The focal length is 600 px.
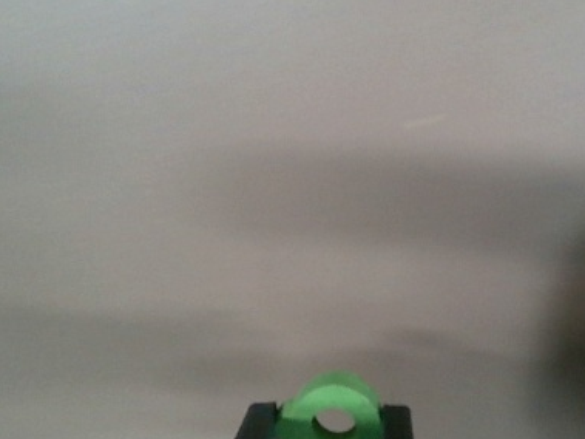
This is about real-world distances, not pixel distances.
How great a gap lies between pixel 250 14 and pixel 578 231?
0.135 meters

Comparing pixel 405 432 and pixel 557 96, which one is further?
pixel 557 96

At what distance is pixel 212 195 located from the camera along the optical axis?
20.9cm

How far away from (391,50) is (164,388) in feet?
0.480

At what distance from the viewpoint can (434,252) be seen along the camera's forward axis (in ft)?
0.687

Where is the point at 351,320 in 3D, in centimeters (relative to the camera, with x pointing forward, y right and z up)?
(21.7, 2.2, -3.7)

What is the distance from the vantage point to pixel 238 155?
206mm

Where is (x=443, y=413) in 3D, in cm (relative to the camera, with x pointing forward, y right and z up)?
(22.4, 5.8, -7.5)

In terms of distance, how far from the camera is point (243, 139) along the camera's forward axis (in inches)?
8.04

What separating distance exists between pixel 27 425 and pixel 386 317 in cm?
14.0

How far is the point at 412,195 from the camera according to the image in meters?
0.205

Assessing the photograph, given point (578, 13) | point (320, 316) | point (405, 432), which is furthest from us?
point (320, 316)

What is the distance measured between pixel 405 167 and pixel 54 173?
4.64 inches

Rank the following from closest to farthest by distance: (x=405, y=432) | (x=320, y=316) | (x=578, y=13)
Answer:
(x=405, y=432) < (x=578, y=13) < (x=320, y=316)

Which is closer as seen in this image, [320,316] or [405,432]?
[405,432]

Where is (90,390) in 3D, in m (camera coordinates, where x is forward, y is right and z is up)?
(0.230, -0.074, -0.063)

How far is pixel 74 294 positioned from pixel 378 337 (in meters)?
0.109

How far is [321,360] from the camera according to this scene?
0.222 meters

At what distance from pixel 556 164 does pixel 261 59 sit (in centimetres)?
10.7

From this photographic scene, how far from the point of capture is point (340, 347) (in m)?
0.220

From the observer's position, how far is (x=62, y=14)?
198mm

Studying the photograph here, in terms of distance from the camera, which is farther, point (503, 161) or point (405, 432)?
point (503, 161)

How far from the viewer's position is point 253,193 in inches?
8.20
